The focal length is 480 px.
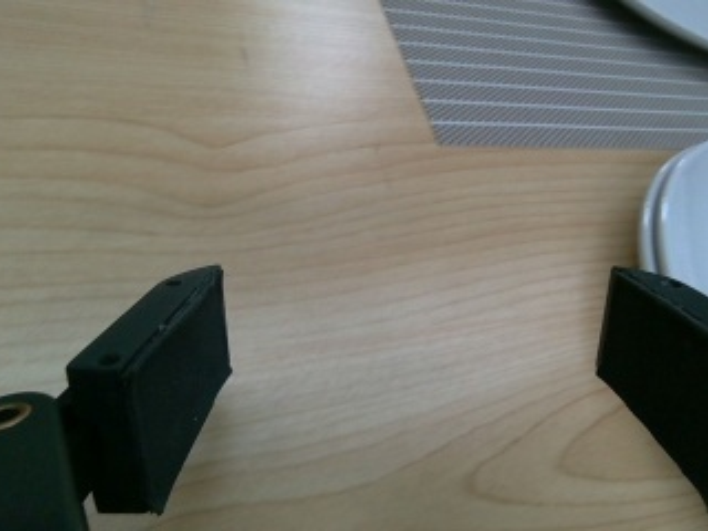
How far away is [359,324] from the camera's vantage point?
0.454ft

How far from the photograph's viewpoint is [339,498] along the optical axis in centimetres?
11.4

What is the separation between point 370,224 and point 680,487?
12.0 centimetres

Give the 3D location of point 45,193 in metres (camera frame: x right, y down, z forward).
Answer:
(-0.088, -0.020, 0.139)

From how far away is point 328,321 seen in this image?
0.137 meters

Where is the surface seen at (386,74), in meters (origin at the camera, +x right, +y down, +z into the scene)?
(0.014, -0.081, 0.202)

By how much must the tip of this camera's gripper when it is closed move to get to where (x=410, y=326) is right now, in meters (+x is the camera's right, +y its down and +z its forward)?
(0.003, 0.010, 0.029)

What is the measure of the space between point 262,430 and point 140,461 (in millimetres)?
54

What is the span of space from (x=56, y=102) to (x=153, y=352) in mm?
128

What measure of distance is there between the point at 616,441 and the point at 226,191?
0.139 meters

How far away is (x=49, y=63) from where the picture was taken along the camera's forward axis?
165 mm

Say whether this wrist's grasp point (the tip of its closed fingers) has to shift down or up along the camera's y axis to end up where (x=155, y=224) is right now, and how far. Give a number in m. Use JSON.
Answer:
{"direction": "up", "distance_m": 0.019}

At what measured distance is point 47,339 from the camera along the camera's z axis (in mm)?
119

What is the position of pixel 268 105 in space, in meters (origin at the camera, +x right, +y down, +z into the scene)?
(-0.031, -0.059, 0.177)

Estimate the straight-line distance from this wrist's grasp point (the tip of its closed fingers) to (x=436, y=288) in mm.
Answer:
39

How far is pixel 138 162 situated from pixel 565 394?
0.487ft

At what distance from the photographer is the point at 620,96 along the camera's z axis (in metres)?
0.234

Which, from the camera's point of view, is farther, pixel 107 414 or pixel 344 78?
pixel 344 78

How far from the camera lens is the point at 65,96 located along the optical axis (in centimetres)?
15.9

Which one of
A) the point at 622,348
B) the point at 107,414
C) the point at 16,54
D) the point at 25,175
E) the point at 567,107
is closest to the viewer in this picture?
the point at 107,414

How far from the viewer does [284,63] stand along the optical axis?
19.1 cm

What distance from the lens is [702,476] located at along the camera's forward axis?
7.0cm

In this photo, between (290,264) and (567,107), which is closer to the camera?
(290,264)

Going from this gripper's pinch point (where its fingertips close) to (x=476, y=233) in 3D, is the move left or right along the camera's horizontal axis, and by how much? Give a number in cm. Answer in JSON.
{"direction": "right", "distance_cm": 2.9}

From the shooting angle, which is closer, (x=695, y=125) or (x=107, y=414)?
(x=107, y=414)

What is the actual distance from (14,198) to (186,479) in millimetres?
92

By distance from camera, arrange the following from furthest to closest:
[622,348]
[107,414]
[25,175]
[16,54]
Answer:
[16,54]
[25,175]
[622,348]
[107,414]
